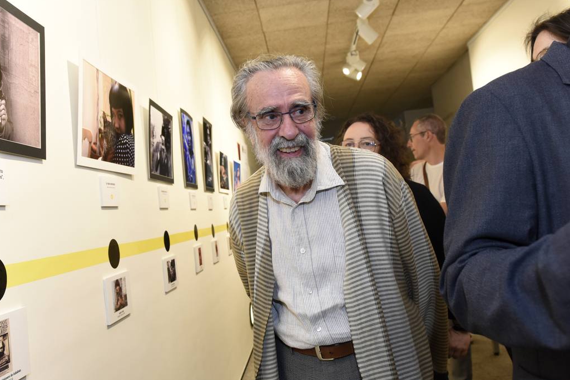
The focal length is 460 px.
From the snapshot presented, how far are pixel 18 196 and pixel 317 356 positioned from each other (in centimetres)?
110

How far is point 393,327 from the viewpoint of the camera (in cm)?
158

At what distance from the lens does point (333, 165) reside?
1.76 meters

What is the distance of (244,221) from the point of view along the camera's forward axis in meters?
1.81

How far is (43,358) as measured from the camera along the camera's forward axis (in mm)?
1337

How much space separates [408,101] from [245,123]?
33.8ft

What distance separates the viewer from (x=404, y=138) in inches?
118

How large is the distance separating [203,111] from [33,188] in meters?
2.90

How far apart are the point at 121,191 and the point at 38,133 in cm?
68

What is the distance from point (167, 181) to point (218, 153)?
1.86 meters

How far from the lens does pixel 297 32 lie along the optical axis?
6.15m

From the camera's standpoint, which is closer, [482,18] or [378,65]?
[482,18]

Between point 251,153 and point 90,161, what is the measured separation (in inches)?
303

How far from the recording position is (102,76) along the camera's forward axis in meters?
1.86

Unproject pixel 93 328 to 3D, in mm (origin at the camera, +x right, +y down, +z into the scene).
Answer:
(-712, 517, 1664)

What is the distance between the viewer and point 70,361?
1495 millimetres

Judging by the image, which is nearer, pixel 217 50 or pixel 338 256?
pixel 338 256

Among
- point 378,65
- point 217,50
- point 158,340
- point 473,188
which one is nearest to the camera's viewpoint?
point 473,188

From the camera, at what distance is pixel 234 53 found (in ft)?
21.7

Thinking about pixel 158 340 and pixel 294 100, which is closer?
pixel 294 100

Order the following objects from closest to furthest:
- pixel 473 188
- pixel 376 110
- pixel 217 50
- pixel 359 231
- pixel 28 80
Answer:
pixel 473 188
pixel 28 80
pixel 359 231
pixel 217 50
pixel 376 110

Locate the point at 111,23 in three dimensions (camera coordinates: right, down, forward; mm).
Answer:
(-818, -786, 2098)

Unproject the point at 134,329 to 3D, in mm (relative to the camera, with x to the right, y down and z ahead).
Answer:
(-670, 624, 2009)
